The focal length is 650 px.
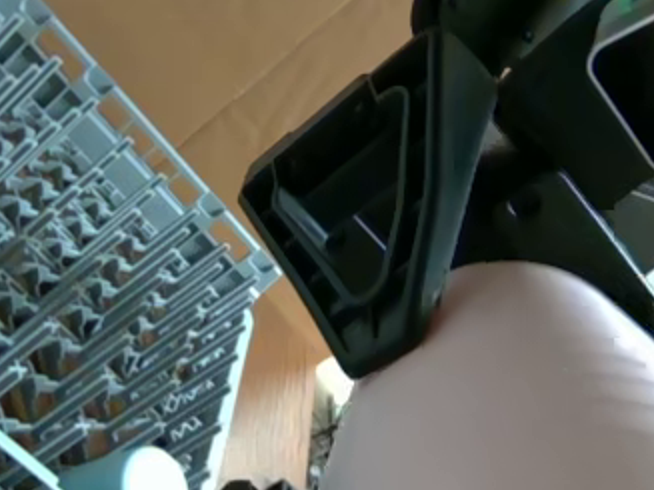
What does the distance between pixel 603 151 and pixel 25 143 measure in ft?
1.742

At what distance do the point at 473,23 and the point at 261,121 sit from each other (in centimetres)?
72.8

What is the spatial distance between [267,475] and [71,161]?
419mm

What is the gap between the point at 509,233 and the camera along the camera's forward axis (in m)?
0.175

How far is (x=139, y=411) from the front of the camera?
56.4 centimetres

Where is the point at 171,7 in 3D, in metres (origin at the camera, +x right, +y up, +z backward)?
(-0.207, 0.313, -0.867)

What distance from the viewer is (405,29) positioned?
87.5cm

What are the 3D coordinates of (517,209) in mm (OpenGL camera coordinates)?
(50, 9, -174)

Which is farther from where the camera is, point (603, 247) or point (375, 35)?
point (375, 35)

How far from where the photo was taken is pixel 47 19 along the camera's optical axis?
2.352 feet

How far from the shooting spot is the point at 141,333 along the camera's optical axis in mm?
628

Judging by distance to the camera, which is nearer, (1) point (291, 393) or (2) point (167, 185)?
(2) point (167, 185)

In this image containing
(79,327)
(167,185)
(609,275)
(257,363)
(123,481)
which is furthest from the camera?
(257,363)

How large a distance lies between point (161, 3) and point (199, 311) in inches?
16.92

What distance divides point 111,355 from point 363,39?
56.3 cm

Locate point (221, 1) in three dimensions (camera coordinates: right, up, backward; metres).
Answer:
(-0.140, 0.318, -0.862)

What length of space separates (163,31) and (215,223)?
11.00 inches

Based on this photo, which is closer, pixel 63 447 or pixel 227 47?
pixel 63 447

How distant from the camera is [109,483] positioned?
0.387m

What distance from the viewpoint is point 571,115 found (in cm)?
17.4

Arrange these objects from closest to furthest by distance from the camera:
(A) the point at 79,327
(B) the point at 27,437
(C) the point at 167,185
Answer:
(B) the point at 27,437 → (A) the point at 79,327 → (C) the point at 167,185

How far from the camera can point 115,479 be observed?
389mm

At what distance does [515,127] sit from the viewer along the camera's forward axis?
0.585 ft
